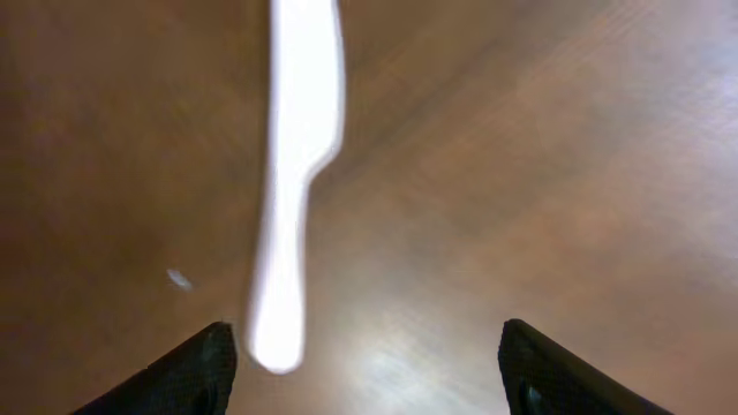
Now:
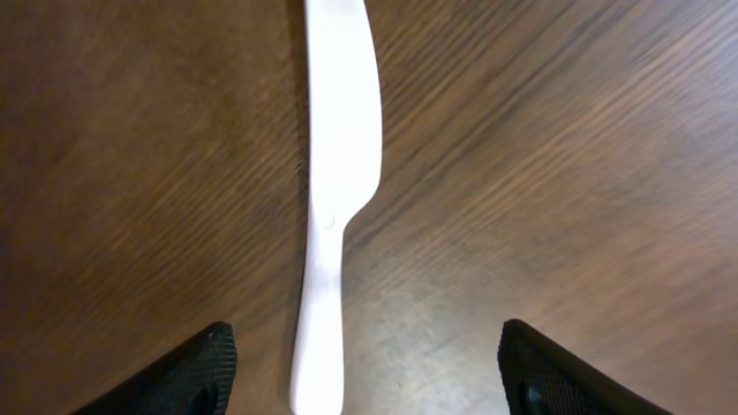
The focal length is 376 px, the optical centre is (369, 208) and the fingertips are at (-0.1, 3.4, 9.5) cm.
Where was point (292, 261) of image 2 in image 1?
[250, 209]
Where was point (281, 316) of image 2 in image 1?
[239, 263]
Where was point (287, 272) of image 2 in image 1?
[243, 217]
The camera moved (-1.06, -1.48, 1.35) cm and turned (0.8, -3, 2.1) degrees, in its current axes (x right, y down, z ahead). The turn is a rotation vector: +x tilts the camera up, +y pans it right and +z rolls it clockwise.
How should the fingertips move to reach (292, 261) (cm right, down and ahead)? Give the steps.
Match in image 1: (250, 209)
Lens distortion: small
Corrected for the turn = (250, 209) rotated by (-0.8, 3, -2.1) degrees = (272, 218)
Shift in y = 218 − 261 = -43 px
Pixels from centre = 218 − 208 = 10 px
Depth = (focal length × move down − pixels from centre × move ahead) ÷ shift = (376 × (-1.48) − 10 × 1.35) ÷ (-43) = (-556.48 − 13.5) ÷ (-43) = -569.98 ÷ (-43) = 13.3 cm
Right of the camera = (x − centre x) × depth ÷ focal length = (292 − 369) × 13.3 ÷ 376 = -2.7 cm
Down from the camera = (y − centre y) × depth ÷ focal length = (261 − 208) × 13.3 ÷ 376 = 1.9 cm
From the fingertips = (right, down, depth) − fingertips = (-2.7, 1.9, 13.3) − (-0.1, 3.4, 9.5) = (-2.6, -1.5, 3.8) cm
Between the fingers? no
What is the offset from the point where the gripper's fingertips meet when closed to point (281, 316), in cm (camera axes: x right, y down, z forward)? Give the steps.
Match in image 1: (239, 263)
Lens distortion: small
Corrected for the turn = (239, 263) rotated by (-0.8, 3, -2.1) degrees = (263, 272)
Shift in y = 272 − 316 = -44 px
Pixels from centre = 272 − 208 = 64 px
Depth = (focal length × move down − pixels from centre × move ahead) ÷ shift = (376 × (-1.48) − 64 × 1.35) ÷ (-44) = (-556.48 − 86.4) ÷ (-44) = -642.88 ÷ (-44) = 14.6 cm
Right of the camera = (x − centre x) × depth ÷ focal length = (281 − 369) × 14.6 ÷ 376 = -3.4 cm
Down from the camera = (y − centre y) × depth ÷ focal length = (316 − 208) × 14.6 ÷ 376 = 4.2 cm
From the fingertips = (right, down, depth) − fingertips = (-3.4, 4.2, 14.6) − (-0.1, 3.4, 9.5) = (-3.3, 0.8, 5.1) cm
Between the fingers? no
